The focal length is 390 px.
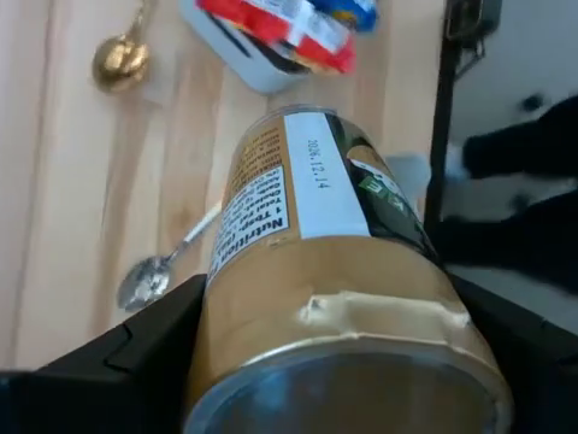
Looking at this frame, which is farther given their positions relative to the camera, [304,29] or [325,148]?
[304,29]

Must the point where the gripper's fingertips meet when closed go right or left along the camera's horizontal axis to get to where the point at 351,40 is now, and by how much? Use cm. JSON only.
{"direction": "right", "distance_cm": 3.7}

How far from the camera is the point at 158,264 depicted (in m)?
0.342

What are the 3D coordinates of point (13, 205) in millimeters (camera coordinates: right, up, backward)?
(-224, 9, -311)

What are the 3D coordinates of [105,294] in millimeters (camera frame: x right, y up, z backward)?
(-159, -67, -334)

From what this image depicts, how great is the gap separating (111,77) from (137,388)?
0.306 meters

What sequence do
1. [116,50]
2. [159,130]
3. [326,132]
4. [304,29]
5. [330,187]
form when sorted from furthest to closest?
[159,130]
[116,50]
[304,29]
[326,132]
[330,187]

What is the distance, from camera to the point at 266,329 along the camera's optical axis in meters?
0.061

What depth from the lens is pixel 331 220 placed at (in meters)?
0.079

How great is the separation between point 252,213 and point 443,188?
397 millimetres

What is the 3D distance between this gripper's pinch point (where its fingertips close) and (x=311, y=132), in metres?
0.045

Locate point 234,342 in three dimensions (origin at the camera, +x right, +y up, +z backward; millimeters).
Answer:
(-9, -20, -62)

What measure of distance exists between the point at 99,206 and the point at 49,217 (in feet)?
0.128

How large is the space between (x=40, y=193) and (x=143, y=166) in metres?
0.085

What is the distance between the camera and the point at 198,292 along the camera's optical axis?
91 mm

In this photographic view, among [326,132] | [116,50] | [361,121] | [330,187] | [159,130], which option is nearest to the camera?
[330,187]

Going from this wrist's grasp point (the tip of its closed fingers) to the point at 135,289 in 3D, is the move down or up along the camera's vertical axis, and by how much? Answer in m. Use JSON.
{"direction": "down", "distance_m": 0.043}

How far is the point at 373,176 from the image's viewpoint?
0.322 feet

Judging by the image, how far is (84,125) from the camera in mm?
325

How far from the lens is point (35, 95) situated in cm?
31.3

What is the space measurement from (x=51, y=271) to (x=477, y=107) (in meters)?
0.464

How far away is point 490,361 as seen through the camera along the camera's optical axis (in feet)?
0.219

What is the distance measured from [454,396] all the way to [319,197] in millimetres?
46

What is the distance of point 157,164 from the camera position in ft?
1.129

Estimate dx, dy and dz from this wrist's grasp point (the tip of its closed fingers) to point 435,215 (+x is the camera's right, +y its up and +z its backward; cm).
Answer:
(15.6, 2.2, -33.0)

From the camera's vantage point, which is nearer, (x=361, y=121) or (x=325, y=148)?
(x=325, y=148)

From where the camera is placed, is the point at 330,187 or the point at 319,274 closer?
the point at 319,274
